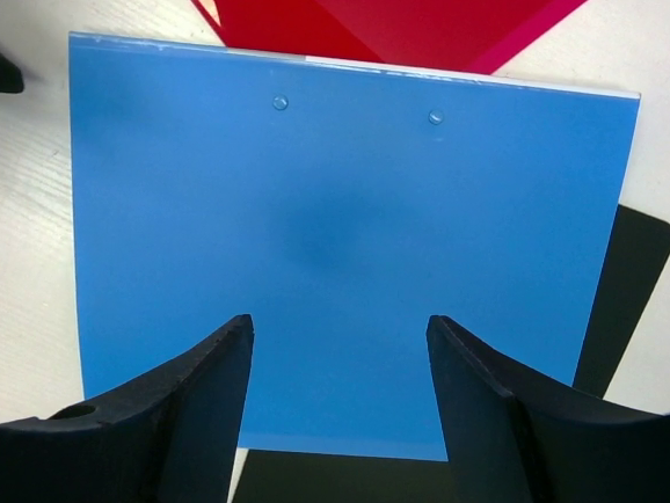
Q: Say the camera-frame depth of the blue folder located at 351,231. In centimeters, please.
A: Approximately 26.7 cm.
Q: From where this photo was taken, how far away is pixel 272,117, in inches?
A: Pixel 272,117 sits about 9.9 in away.
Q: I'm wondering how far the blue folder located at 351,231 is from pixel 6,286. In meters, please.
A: Approximately 0.218 m.
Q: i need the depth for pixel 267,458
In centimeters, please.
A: That's 30.4 cm.
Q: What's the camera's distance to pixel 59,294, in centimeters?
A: Maybe 28.6 cm.
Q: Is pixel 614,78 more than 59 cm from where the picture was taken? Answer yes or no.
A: No
